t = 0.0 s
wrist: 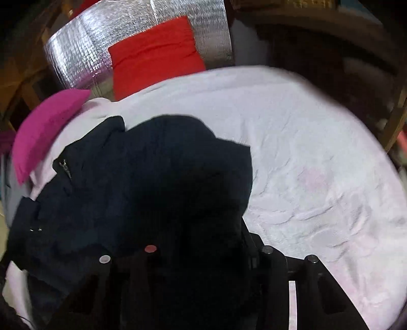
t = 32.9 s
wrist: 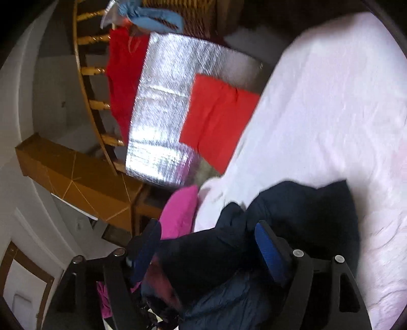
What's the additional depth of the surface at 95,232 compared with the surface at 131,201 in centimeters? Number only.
242.6
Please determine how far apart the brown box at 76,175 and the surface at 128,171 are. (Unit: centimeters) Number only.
48.3
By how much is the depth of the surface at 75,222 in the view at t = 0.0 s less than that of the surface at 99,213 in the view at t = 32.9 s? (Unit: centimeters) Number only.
88.4
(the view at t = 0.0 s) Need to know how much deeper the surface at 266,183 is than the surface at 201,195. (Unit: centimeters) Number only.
4.4
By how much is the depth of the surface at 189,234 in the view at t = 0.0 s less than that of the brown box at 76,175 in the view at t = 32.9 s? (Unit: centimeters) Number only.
82.1
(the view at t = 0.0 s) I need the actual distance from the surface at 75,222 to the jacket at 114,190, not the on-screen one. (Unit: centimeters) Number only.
8.0
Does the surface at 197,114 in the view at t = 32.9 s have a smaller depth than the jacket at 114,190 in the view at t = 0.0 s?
No
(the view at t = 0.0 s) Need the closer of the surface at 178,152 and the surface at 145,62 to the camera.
surface at 178,152
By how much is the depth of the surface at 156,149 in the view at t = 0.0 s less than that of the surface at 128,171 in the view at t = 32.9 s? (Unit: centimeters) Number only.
85.1
